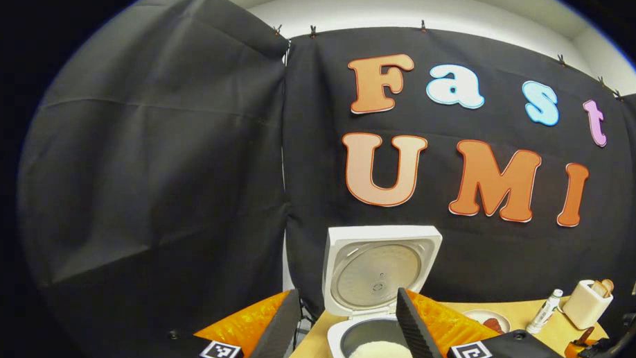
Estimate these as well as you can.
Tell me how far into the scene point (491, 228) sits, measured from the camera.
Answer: 617 millimetres.
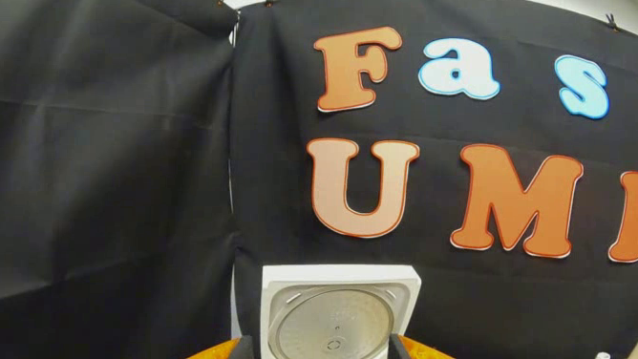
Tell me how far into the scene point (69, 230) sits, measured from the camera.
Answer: 464 millimetres.
